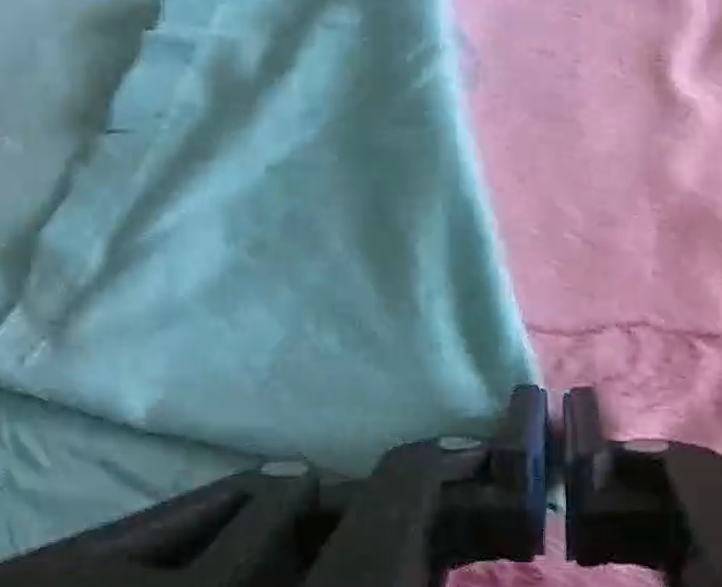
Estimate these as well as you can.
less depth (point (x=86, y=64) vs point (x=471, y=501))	Point (x=471, y=501)
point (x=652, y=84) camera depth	21.0 cm
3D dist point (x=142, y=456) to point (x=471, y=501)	10.9 cm
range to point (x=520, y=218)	19.7 cm
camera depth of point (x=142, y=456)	18.4 cm
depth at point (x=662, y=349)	17.2 cm
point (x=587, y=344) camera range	17.7 cm
